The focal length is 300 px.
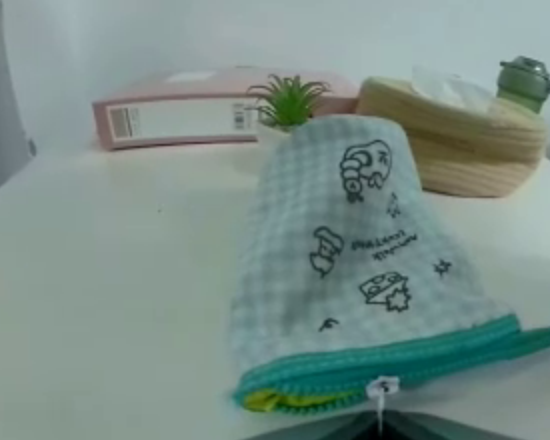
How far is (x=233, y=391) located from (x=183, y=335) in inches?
1.64

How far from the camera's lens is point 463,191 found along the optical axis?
25.6cm

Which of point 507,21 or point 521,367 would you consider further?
point 507,21

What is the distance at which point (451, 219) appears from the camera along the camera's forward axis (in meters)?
0.226

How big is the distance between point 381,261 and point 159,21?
60.6cm

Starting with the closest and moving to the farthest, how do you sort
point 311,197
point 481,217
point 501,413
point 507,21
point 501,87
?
point 501,413
point 311,197
point 481,217
point 501,87
point 507,21

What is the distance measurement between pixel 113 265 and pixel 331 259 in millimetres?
143

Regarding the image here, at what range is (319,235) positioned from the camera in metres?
0.148

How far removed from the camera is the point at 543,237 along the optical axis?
200 mm

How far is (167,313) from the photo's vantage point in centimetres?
16.1

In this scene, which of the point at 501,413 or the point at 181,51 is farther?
the point at 181,51

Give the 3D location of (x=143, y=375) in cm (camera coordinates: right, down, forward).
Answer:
(-6.4, 6.7, 13.0)

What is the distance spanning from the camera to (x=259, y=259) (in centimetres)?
14.8

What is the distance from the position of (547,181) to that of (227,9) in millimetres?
600

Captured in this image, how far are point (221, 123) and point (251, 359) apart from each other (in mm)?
286

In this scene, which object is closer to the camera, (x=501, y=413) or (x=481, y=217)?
(x=501, y=413)

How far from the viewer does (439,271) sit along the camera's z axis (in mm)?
137

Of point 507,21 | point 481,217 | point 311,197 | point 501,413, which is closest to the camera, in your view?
point 501,413

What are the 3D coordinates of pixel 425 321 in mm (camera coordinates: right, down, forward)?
(64, 44, 115)

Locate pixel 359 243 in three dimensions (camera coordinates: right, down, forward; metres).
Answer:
(0.046, 0.012, 0.163)

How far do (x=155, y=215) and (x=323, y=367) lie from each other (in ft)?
0.609

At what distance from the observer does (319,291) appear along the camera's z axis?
140 millimetres

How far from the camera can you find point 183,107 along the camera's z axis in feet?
1.122
